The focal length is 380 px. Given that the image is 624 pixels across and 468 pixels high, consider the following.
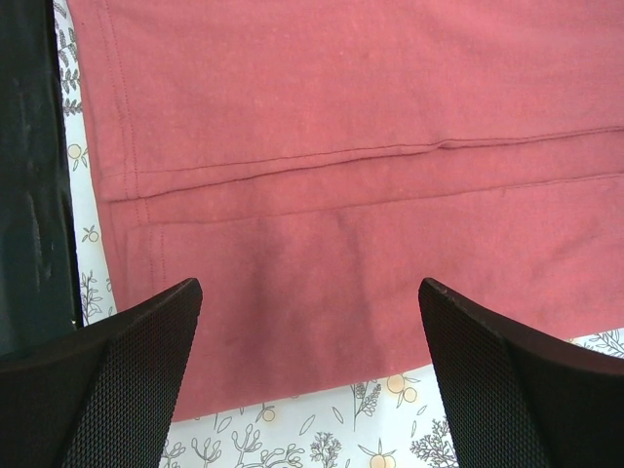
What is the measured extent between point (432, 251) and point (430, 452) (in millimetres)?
119

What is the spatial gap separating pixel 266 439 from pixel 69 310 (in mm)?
136

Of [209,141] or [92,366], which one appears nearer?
[92,366]

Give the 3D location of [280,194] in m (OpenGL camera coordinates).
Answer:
(-0.019, 0.026, -0.228)

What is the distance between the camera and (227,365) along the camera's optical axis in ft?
0.70

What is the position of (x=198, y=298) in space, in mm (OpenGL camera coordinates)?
(-43, -23, -146)

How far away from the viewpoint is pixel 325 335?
218 mm

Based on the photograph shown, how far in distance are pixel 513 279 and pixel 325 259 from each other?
0.12 m

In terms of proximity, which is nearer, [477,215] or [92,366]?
[92,366]

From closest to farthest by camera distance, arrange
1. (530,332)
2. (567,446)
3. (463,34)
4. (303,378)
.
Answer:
(567,446) < (530,332) < (303,378) < (463,34)

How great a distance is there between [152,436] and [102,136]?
17.8 cm

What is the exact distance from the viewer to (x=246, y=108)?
22.9cm

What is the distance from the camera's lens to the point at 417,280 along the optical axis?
0.732ft

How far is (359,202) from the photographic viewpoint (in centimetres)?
22.9

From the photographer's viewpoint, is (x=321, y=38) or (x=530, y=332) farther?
(x=321, y=38)

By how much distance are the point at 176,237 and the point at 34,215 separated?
3.36 inches

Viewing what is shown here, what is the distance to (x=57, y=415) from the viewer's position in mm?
66

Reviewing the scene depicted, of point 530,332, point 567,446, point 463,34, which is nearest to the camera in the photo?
point 567,446

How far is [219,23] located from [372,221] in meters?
0.15

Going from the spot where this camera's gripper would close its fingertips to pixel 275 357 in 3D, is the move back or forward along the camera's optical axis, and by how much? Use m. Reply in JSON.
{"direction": "forward", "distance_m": 0.066}

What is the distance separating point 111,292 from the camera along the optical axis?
0.22 metres

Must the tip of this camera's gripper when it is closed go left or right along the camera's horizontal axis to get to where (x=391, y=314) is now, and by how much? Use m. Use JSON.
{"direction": "right", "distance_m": 0.047}

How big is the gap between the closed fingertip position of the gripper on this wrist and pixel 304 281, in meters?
0.07

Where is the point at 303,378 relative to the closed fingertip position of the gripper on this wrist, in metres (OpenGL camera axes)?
(-0.003, -0.060, -0.066)

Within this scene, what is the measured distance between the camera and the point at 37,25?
229 millimetres

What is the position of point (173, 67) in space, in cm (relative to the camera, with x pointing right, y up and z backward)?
(-8.3, 10.1, -22.6)

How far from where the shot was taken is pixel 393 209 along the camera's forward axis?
225 mm
